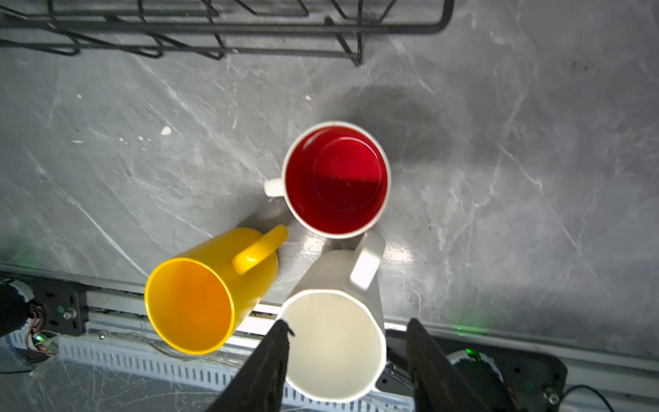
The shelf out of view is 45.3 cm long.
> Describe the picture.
Seen from above, a yellow mug, a white mug and a white mug with a red inside are on a grey marbled surface, with a black wire rack at the top and dark gripper fingers at the bottom.
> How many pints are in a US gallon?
There are 8 US pints in a US gallon.
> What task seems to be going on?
Picking up or arranging mugs
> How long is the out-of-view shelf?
45.3 cm
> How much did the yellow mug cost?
The photo can't show what the yellow mug cost.
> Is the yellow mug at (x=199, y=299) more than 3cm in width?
Yes
